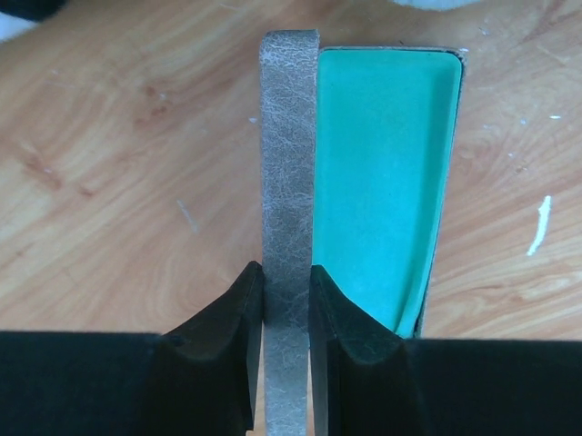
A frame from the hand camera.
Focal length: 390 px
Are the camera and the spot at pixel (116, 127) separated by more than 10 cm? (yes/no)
Yes.
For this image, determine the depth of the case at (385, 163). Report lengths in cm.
Roughly 19.7 cm.
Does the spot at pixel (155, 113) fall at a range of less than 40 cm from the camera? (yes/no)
Yes.
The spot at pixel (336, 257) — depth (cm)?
It's roughly 21.8 cm from the lens.
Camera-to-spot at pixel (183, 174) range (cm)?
That's 22.5 cm.
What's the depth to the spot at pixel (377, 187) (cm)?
20.2 cm.
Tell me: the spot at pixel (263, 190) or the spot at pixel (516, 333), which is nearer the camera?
The spot at pixel (263, 190), I think.
